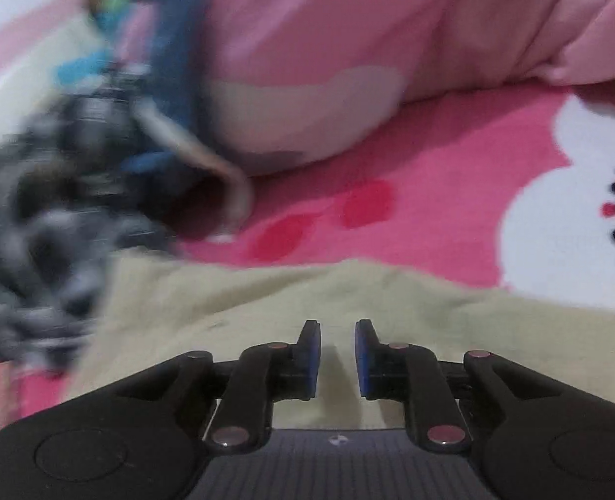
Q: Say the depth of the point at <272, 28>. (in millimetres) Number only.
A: 208
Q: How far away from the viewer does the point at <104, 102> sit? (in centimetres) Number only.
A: 26.7
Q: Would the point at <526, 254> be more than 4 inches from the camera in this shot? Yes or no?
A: yes
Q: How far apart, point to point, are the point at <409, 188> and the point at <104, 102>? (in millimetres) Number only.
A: 262
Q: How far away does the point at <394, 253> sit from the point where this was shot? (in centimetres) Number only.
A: 19.7
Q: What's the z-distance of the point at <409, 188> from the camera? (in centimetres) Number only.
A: 22.2
